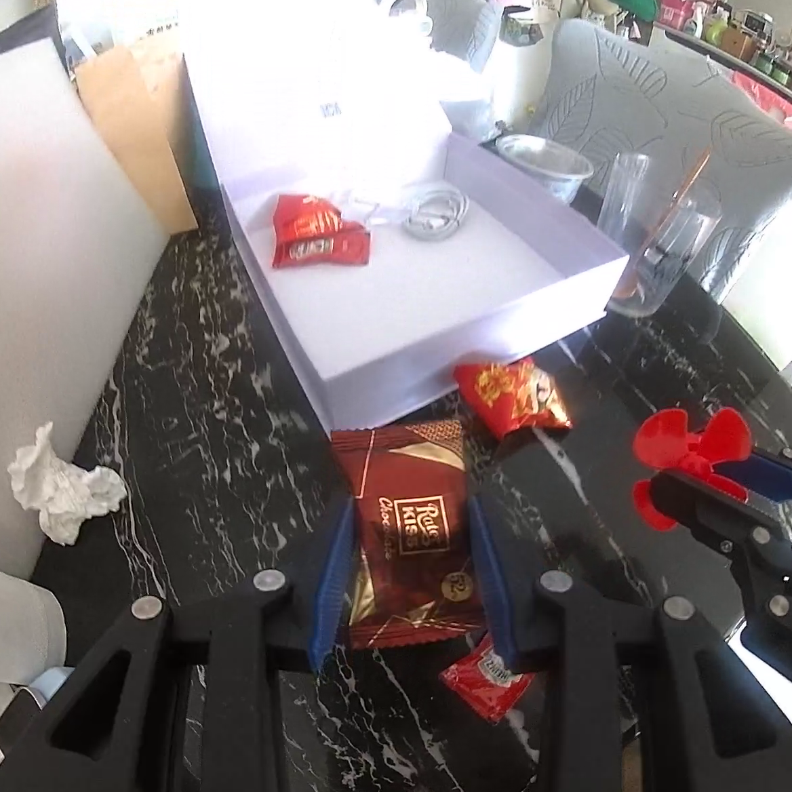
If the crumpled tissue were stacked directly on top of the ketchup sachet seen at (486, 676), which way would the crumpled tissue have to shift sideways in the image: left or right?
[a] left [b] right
[b]

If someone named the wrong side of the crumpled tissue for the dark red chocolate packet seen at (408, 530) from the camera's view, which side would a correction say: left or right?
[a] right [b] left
[a]

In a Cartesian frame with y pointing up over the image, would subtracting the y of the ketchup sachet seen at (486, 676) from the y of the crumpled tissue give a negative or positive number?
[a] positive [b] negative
[a]

